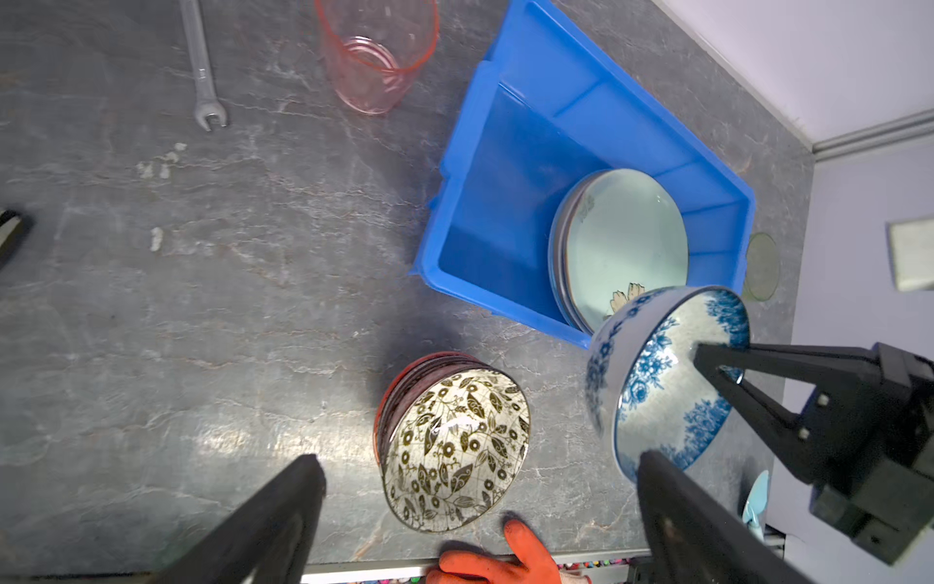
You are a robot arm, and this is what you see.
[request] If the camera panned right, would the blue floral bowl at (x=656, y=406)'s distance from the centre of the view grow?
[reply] No
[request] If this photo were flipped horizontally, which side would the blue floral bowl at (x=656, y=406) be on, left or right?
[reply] Left
